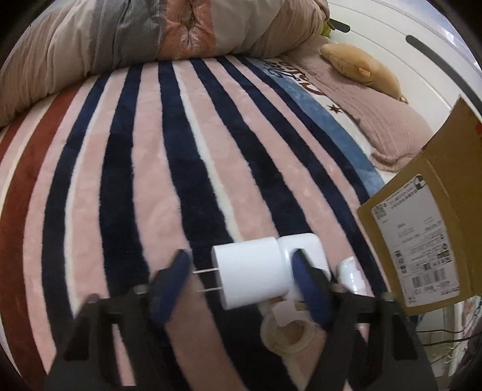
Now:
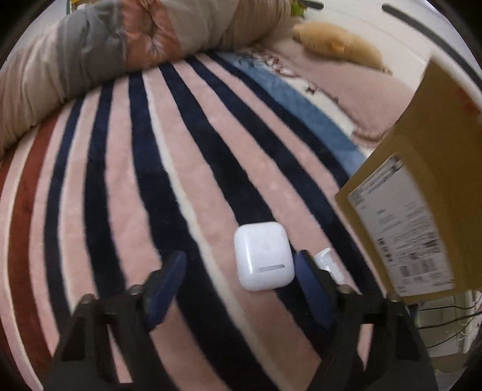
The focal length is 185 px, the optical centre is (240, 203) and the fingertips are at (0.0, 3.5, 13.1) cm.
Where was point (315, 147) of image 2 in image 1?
[340, 162]
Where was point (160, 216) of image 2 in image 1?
[193, 205]
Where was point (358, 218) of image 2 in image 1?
[378, 231]
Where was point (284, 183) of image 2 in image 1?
[316, 191]
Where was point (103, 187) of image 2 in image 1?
[128, 165]
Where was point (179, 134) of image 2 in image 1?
[215, 127]
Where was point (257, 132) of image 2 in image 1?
[290, 139]
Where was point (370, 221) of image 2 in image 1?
[390, 234]
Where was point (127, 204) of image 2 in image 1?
[156, 187]
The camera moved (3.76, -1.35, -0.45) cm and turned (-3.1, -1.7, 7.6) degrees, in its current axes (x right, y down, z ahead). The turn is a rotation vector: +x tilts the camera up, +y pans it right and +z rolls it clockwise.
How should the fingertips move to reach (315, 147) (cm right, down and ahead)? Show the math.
Same point in image 1: (340, 162)
Lens distortion: too large to triangulate
Estimated depth ≈ 22.3 cm
Right of the camera ≈ 9.9 cm
Down from the camera ≈ -7.5 cm
From the fingertips = (right, down, depth) − fingertips = (9.9, -7.5, 22.3) − (0.0, 3.5, 13.1) = (9.9, -11.0, 9.2) cm
Between the fingers? no
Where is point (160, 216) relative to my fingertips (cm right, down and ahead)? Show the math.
Same point in image 1: (193, 205)
Lens distortion: too large to triangulate
Estimated depth ≈ 15.2 cm
Right of the camera ≈ -7.1 cm
Down from the camera ≈ 1.1 cm
From the fingertips = (right, down, depth) − fingertips = (-7.1, 1.1, 15.2) − (0.0, 3.5, 13.1) = (-7.1, -2.4, 2.1) cm
Between the fingers? no
